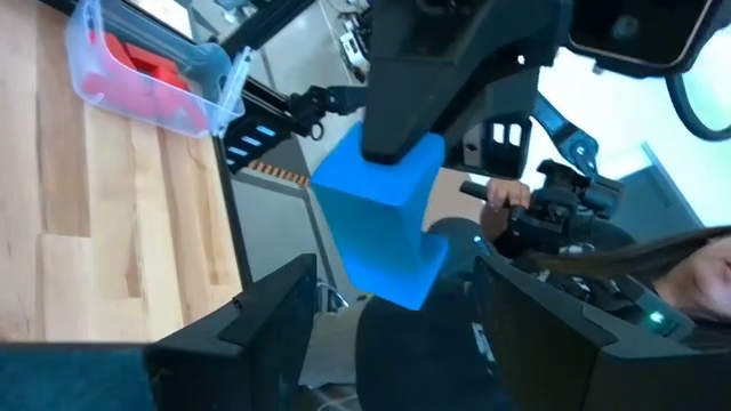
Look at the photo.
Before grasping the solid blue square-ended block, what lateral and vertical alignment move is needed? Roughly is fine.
1 centimeter left, then 2 centimeters up

